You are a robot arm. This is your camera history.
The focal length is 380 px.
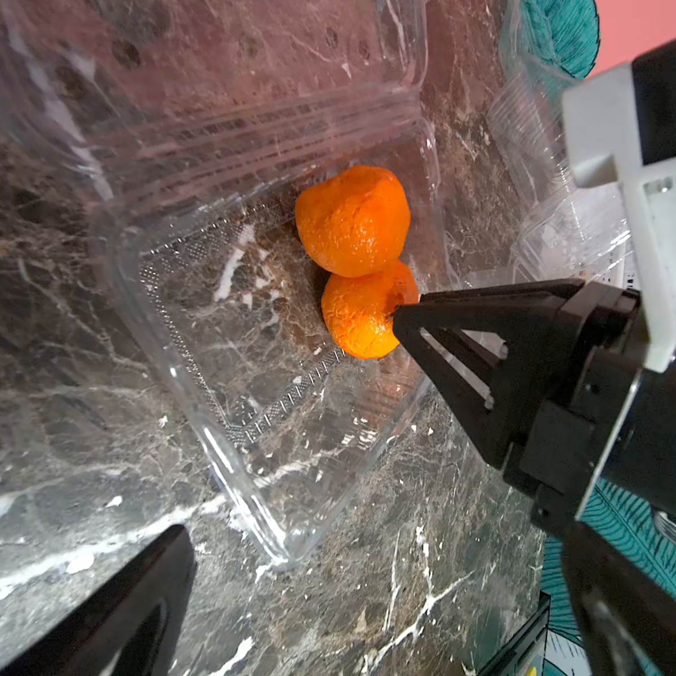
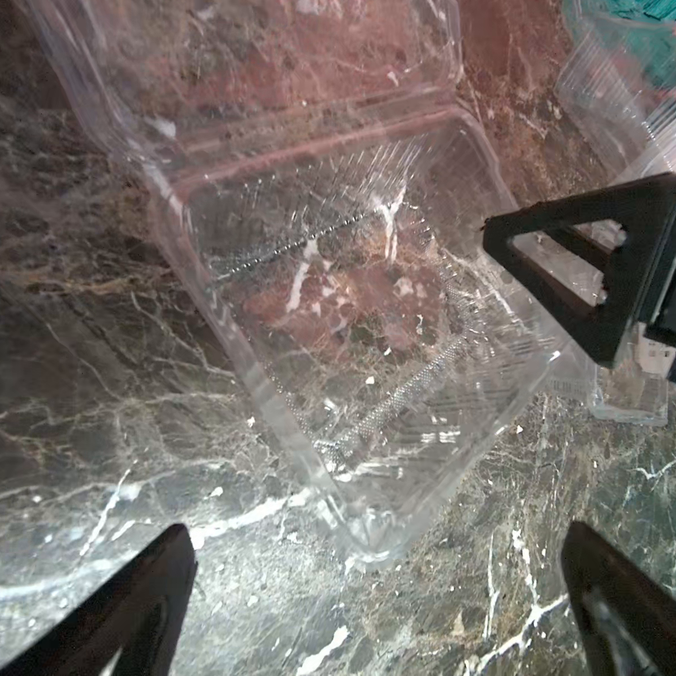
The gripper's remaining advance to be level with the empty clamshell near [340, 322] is 12.5 centimeters.
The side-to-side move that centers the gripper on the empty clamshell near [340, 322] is 1.9 centimeters to the left.
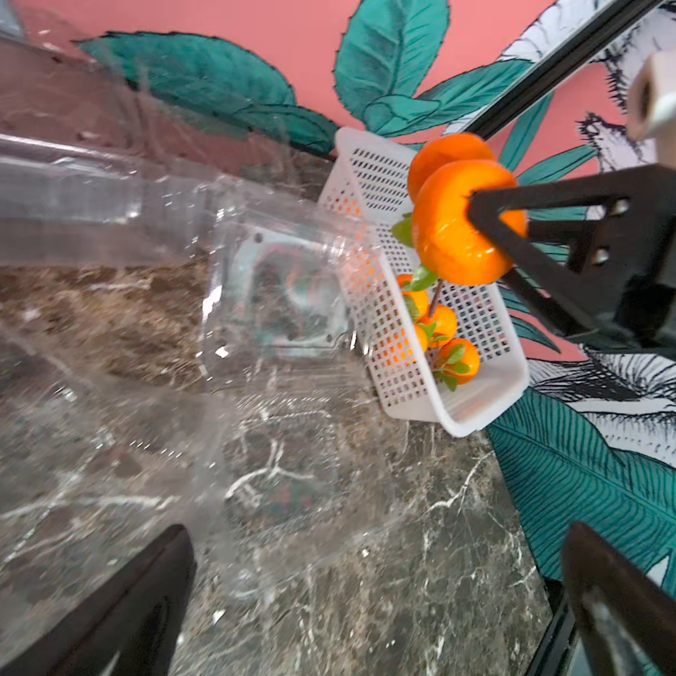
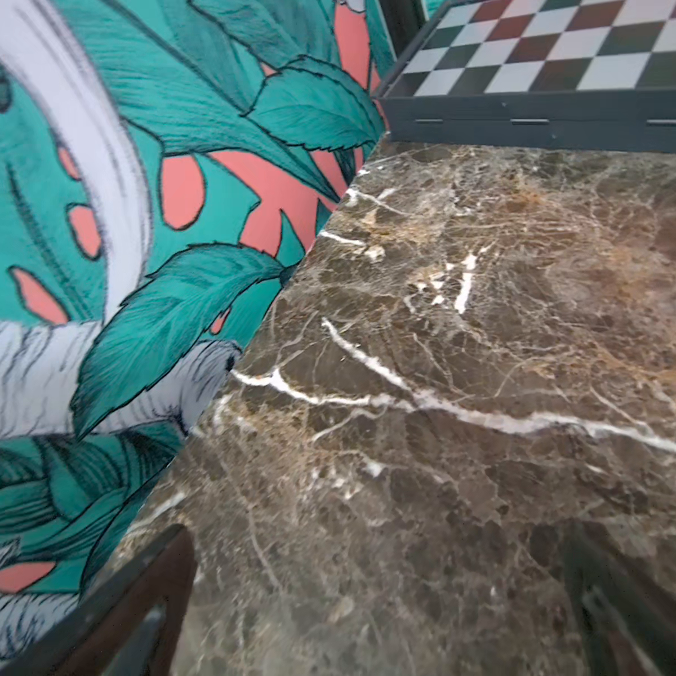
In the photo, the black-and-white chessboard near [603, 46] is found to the right of the gripper.
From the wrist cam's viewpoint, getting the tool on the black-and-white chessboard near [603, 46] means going up.
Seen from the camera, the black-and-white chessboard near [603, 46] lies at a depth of 21.8 centimeters.
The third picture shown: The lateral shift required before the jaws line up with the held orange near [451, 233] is 3.8 centimeters to the right.
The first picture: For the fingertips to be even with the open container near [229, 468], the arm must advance 7.2 centimeters.
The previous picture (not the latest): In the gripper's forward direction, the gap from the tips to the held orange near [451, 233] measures 12.4 centimeters.
